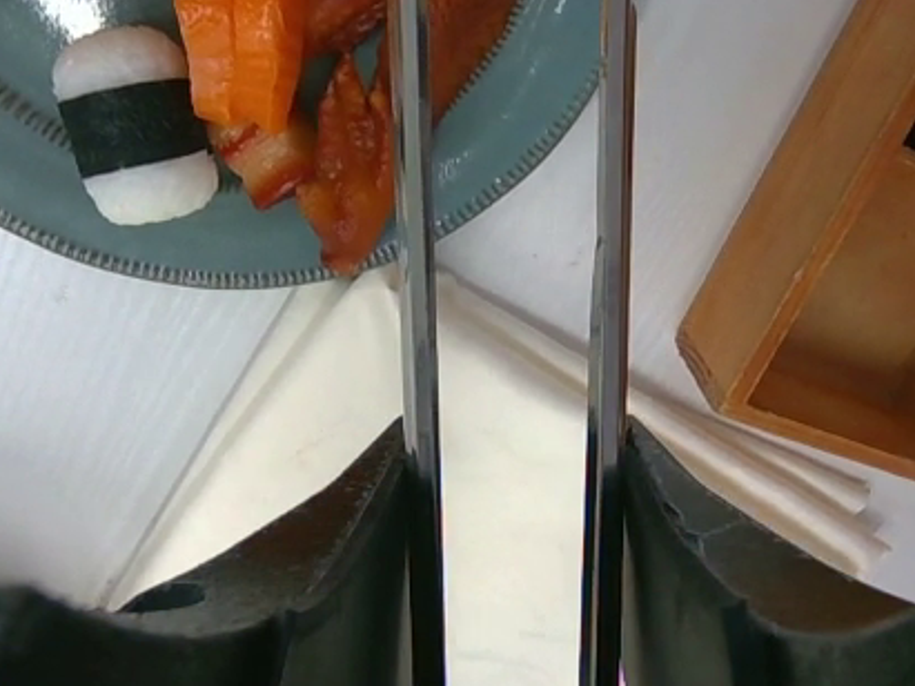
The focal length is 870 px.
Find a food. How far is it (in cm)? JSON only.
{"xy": [119, 81], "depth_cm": 20.5}
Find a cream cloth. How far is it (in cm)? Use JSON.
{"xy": [317, 397], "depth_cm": 27.2}
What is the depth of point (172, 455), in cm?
29.6
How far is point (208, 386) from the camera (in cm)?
28.6
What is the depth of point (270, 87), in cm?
20.6
